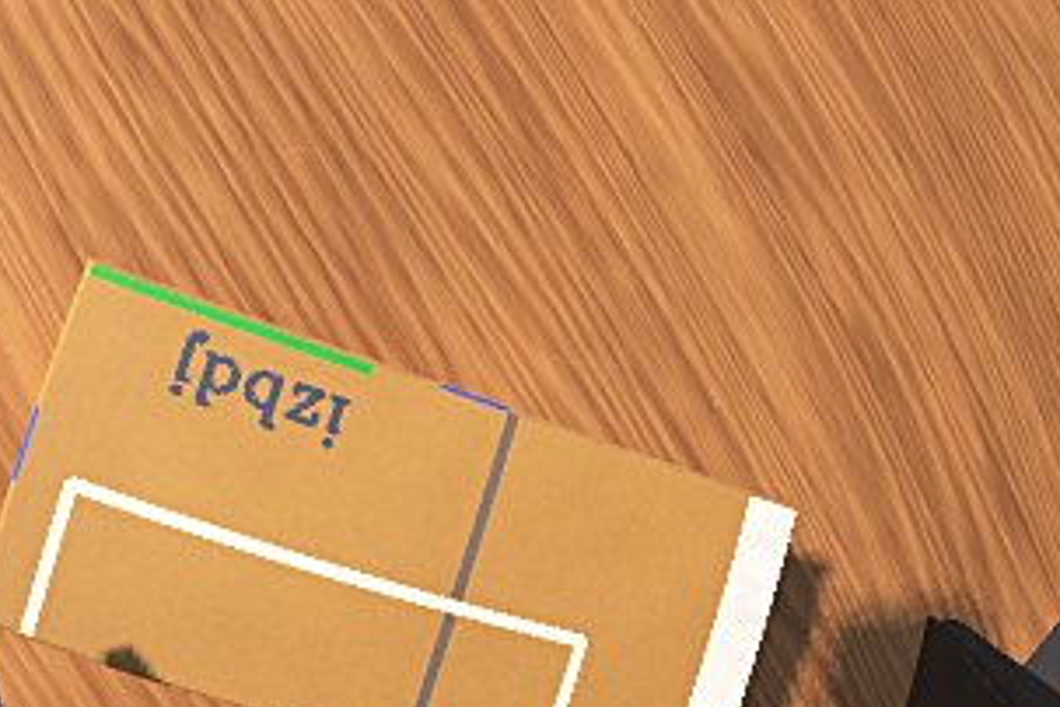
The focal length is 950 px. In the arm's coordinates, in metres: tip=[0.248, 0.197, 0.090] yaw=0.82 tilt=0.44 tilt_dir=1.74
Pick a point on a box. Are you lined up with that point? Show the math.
Box: at (376, 551)
Spot straight below the gripper: (391, 637)
Gap right in the image ≈ -0.002 m
Gap up in the image ≈ 0.011 m
Image right, in the arm's axes = (cos(yaw), sin(yaw)) = (cos(0.82), sin(0.82)) = (0.682, 0.731)
Image up, in the arm's axes = (-sin(yaw), cos(yaw)) = (-0.731, 0.682)
Move = gap right * image right + gap up * image up = -0.002 * (0.682, 0.731) + 0.011 * (-0.731, 0.682) = (-0.009, 0.006) m
Goal = tip + move = (0.248, 0.197) + (-0.009, 0.006) = (0.239, 0.203) m
Length of the move = sqrt((-0.009)^2 + 0.006^2) = 0.011 m
Lined up (within 0.02 m)? 0.011 < 0.02, so yes
